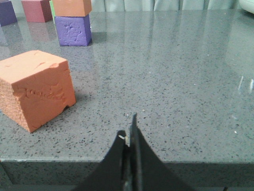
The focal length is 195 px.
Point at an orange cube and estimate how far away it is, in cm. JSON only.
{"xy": [35, 88], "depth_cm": 19.4}
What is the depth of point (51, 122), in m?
0.218
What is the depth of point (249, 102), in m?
0.242
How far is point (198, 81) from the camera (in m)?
0.286
